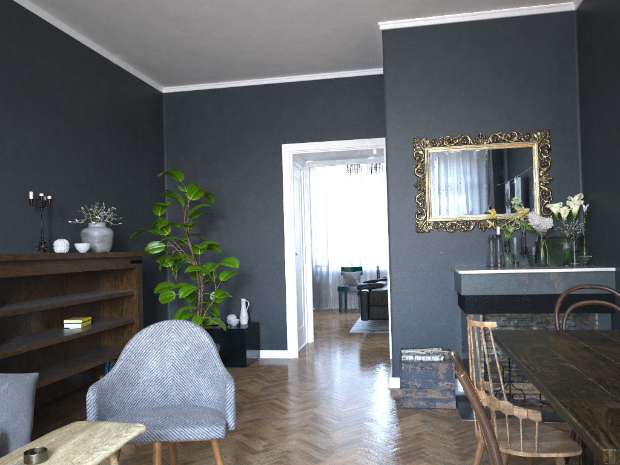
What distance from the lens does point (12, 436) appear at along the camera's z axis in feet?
7.96

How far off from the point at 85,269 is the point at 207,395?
170cm

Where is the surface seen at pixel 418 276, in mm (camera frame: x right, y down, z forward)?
(886, 288, 4375)

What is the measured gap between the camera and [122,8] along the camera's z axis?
4.04 m

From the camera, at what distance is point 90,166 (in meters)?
4.61

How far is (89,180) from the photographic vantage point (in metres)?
4.58

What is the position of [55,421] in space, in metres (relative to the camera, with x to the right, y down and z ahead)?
(-1.63, 1.16, 3.44)

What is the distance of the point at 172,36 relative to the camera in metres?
4.59

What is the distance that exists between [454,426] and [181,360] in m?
1.82

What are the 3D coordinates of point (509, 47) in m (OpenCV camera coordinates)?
(1.58, -1.54, 4.26)

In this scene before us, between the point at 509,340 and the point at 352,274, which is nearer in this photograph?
the point at 509,340

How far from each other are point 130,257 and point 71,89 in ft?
4.74

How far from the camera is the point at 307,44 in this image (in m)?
4.85

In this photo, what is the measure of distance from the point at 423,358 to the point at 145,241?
10.2 feet

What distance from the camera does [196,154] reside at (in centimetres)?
594

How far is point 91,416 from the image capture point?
2.33 metres

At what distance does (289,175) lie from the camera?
5712 mm

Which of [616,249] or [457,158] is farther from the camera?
[457,158]

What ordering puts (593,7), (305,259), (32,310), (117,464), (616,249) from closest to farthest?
(117,464), (32,310), (616,249), (593,7), (305,259)

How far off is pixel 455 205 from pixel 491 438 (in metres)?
3.05

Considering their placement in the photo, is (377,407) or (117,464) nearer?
(117,464)

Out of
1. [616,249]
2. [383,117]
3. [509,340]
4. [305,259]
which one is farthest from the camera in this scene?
[305,259]

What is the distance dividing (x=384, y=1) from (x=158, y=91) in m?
2.93
